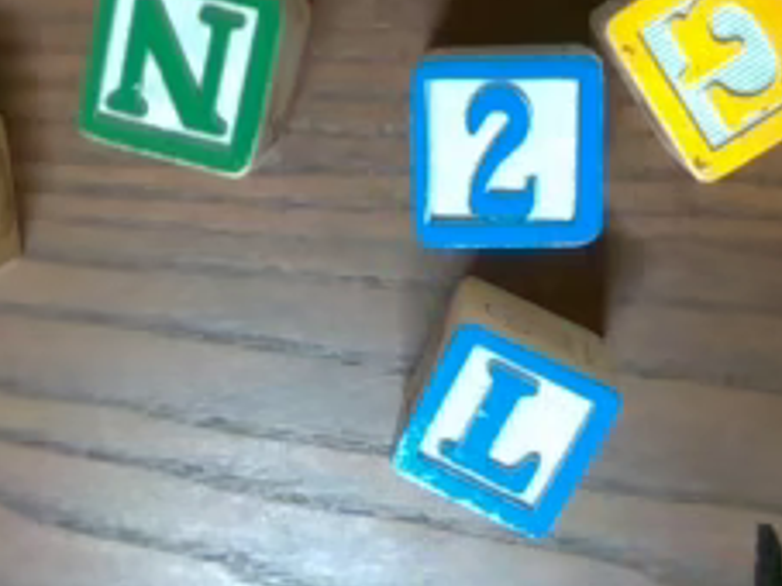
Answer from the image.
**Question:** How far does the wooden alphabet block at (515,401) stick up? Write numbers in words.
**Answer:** three centimetres

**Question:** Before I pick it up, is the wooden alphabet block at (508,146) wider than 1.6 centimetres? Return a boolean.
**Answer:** true

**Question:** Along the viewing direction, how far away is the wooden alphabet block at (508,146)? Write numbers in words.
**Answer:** eighteen centimetres

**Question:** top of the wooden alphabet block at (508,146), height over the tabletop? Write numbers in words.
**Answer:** three centimetres

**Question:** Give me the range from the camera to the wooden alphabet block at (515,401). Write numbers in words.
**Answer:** nineteen centimetres

